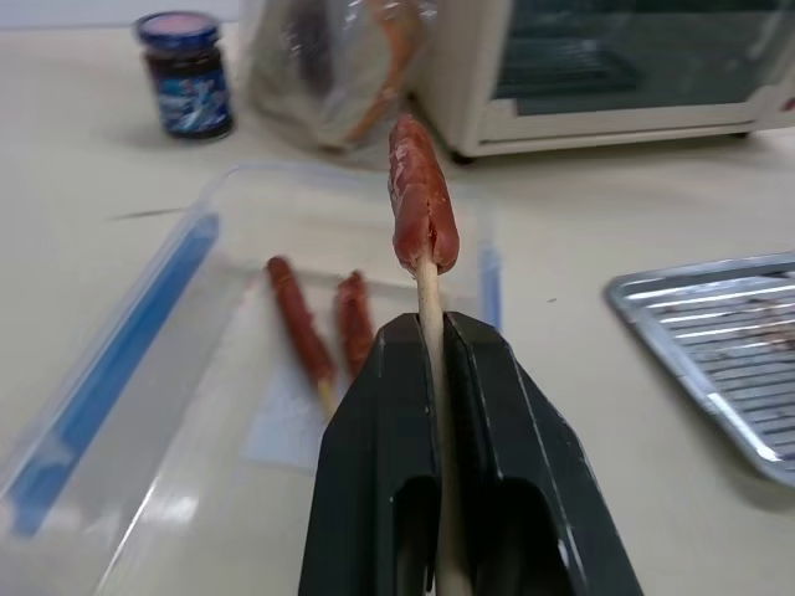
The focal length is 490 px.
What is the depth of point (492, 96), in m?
0.327
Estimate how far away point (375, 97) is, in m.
0.344
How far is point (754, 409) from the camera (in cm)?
21.2
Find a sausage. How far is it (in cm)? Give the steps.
Location: (421, 195)
Opposite edges: (390, 195), (447, 191)
Size in pixels = sqrt((447 - 390)**2 + (195 - 191)**2) = 57 px
True size ~ 1.6 cm
Depth = focal length * true size / size in pixels = 490 * 1.6 / 57 = 13.8 cm
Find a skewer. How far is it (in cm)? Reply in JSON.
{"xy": [431, 323], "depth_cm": 9.2}
